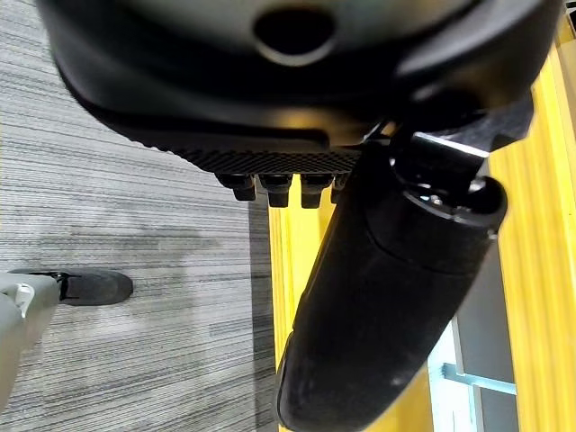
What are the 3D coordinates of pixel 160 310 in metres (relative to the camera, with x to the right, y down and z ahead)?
(-0.279, 0.166, 0.544)

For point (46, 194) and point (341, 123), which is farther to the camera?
point (46, 194)

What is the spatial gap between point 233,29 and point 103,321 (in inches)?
23.90

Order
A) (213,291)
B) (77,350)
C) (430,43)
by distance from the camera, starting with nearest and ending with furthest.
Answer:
(430,43) → (77,350) → (213,291)

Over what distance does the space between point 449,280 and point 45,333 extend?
0.622m

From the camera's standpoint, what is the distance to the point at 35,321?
0.958 ft

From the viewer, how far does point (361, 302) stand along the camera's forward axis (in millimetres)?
70

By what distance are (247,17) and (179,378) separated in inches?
25.72

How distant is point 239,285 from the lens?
637 millimetres

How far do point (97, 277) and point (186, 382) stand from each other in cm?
26.8

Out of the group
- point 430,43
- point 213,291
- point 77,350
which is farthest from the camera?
point 213,291

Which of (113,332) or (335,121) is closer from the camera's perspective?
(335,121)

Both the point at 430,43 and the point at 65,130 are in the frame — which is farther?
the point at 65,130

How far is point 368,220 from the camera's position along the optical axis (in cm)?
6.1

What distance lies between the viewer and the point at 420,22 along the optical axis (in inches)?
1.51

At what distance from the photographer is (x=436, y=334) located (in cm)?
7.0

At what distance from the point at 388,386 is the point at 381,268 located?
0.128 feet

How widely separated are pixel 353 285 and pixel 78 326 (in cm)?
59.2

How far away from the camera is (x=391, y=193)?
0.057 meters

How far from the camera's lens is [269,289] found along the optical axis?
0.679m

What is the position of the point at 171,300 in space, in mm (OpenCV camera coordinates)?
(-263, 149, 556)

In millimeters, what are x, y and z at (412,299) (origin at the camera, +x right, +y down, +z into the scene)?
(27, 18, 67)

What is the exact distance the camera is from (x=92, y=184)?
0.517 metres
